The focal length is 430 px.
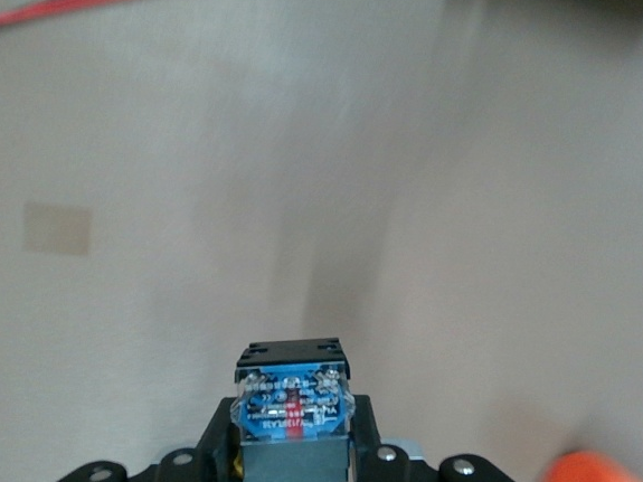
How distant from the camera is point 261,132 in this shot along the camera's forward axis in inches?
8.50

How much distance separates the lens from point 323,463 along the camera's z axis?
0.124 meters

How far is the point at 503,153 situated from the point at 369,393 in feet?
0.493

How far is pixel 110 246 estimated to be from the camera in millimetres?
210

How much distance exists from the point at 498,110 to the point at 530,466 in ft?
0.697

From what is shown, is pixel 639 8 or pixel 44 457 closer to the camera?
pixel 44 457

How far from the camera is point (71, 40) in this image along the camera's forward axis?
19.9 centimetres

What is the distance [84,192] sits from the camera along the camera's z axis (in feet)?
0.675

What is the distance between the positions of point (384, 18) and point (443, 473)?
204 mm

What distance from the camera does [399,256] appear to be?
0.763 feet

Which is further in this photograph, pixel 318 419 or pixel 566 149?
pixel 566 149

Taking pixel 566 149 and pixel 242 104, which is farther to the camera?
pixel 566 149

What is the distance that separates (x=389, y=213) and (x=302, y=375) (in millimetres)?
119

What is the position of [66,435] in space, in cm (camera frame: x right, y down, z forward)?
(-12.9, 9.9, 21.5)

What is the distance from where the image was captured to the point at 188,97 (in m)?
0.209

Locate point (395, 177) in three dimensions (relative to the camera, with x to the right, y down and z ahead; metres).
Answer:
(0.039, -0.033, 0.228)

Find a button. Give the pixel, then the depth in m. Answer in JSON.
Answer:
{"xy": [293, 403], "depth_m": 0.128}

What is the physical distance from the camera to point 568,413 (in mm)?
258
